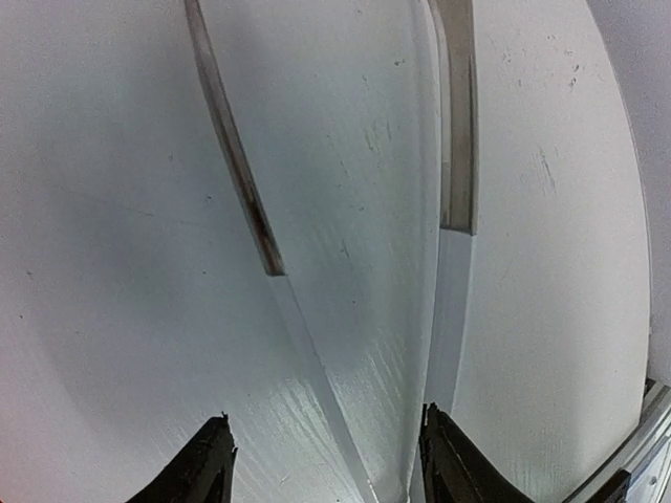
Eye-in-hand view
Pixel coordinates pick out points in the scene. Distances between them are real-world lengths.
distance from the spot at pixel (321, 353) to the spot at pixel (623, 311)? 194 mm
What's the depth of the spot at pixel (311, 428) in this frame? 126 mm
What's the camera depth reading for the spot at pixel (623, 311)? 171 mm
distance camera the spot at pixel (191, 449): 74 mm
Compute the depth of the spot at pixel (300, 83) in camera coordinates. 109 mm
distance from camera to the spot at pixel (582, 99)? 142 mm
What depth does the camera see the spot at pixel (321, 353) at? 123 mm
